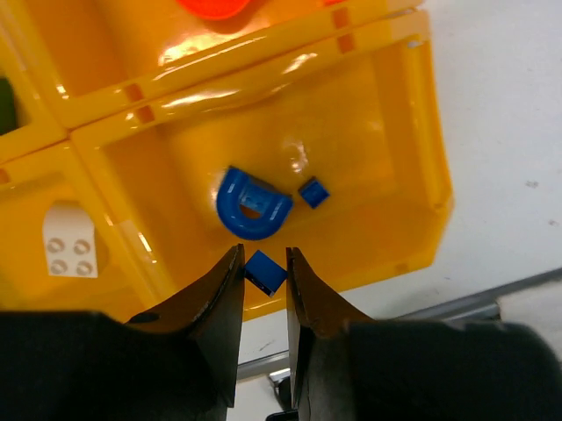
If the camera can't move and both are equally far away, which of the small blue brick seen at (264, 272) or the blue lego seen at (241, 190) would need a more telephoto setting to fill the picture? The small blue brick.
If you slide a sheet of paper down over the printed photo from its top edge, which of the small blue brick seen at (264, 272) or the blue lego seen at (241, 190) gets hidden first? The blue lego.
